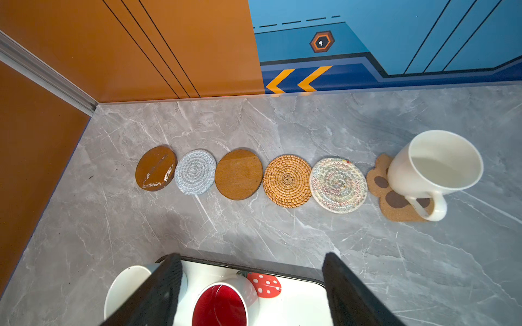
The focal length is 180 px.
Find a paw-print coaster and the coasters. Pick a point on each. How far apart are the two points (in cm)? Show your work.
Paw-print coaster: pixel (395, 203), depth ≈ 32.8 cm
Coasters: pixel (238, 175), depth ≈ 40.4 cm
Offset in the image plane ≈ 29.1 cm
Depth offset = 40.4 - 32.8 = 7.6 cm
Distance = sqrt(offset in the image plane^2 + depth offset^2) = sqrt(29.1^2 + 7.6^2) = 30.1 cm
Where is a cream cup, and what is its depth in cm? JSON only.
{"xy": [435, 166], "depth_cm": 29.7}
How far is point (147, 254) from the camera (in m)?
0.39
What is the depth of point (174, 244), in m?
0.39
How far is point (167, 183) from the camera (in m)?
0.44
